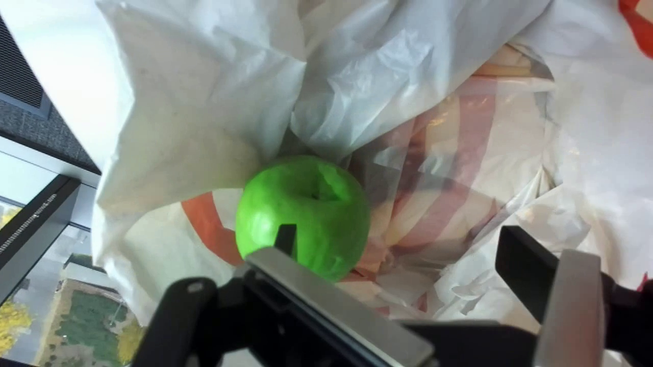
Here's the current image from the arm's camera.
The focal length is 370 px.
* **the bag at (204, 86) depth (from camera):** 6.6 in
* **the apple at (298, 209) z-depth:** 7.4 in
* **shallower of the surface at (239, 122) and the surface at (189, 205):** the surface at (239, 122)
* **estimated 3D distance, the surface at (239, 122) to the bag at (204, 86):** 1.1 in
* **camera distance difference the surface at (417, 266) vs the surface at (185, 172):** 4.7 in
